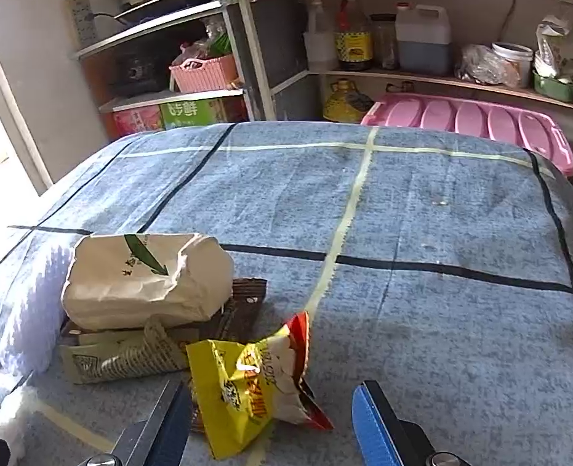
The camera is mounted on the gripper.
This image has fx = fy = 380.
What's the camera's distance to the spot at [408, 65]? Roughly 104.5 cm.
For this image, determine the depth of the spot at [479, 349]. Roughly 16.3 cm.
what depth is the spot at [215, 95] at Roughly 105.7 cm.
